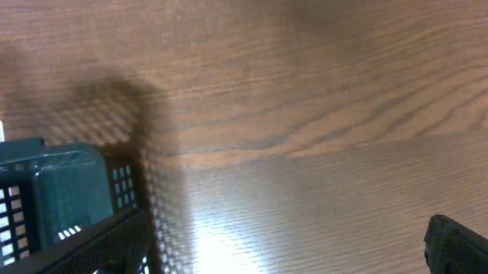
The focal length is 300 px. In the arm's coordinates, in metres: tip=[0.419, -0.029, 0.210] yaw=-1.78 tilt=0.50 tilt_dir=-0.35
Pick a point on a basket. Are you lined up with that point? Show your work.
Basket: pixel (58, 201)
Where the gripper would land: (270, 172)
Offset right in the image ≈ -0.213 m
Offset up in the image ≈ -0.029 m
Image right, in the arm's axes = (cos(yaw), sin(yaw)) = (cos(-1.78), sin(-1.78)) = (-0.208, -0.978)
Image up, in the arm's axes = (-sin(yaw), cos(yaw)) = (0.978, -0.208)
Move = offset right · image right + offset up · image up = -0.213 · (-0.208, -0.978) + (-0.029) · (0.978, -0.208) = (0.016, 0.214) m
New position = tip + move = (0.419, -0.029) + (0.016, 0.214) = (0.435, 0.185) m
Distance to move = √(0.016² + 0.214²) = 0.215 m
Lined up (within 0.02 m)? 0.215 ≥ 0.02, so no
